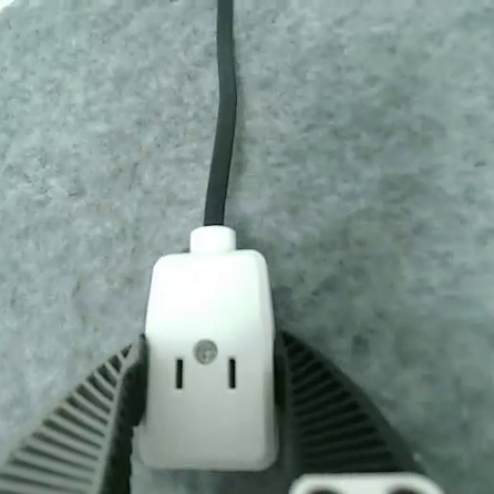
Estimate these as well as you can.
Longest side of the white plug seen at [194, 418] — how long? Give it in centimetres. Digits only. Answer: 5.3
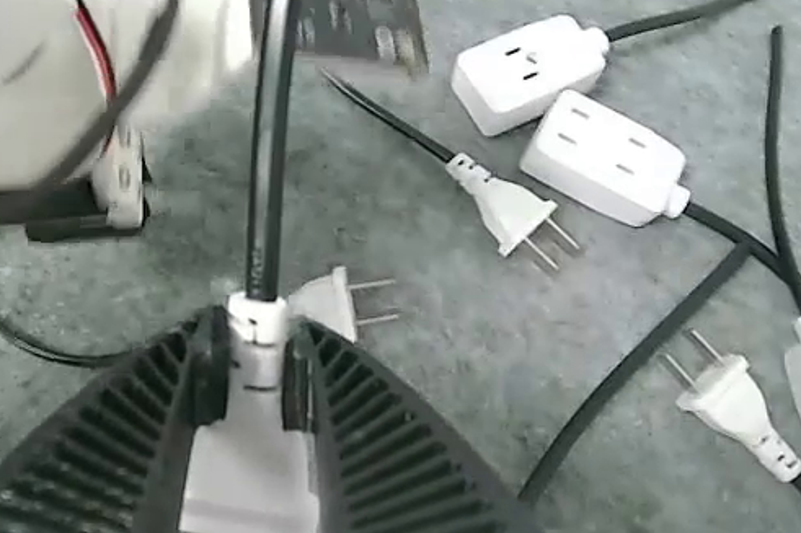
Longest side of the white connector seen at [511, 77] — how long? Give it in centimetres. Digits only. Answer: 6.0
